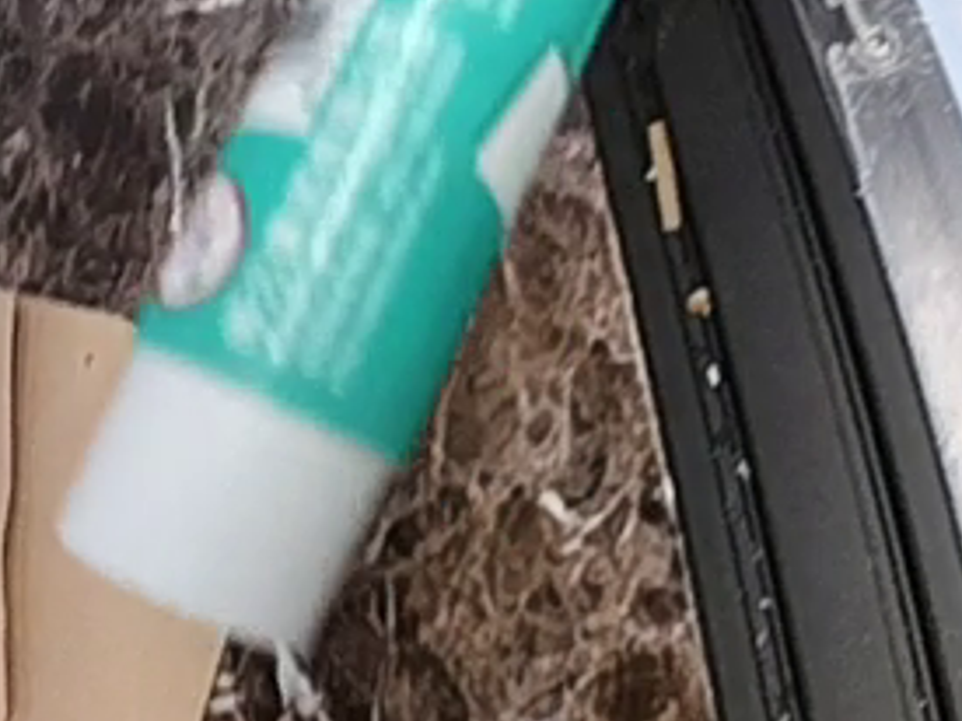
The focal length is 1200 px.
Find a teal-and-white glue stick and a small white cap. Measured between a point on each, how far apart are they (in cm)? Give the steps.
Teal-and-white glue stick: pixel (330, 267), depth ~ 8.1 cm
Small white cap: pixel (222, 505), depth ~ 7.8 cm
Gap across the image ~ 1.7 cm
Depth gap = 8.1 - 7.8 = 0.3 cm
Distance = sqrt(gap across the image**2 + depth gap**2) = sqrt(1.7**2 + 0.3**2) = 1.7 cm
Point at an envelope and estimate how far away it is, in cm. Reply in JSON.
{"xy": [33, 698], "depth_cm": 28.3}
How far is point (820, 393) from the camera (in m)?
0.258
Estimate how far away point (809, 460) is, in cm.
25.4
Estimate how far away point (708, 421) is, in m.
0.266
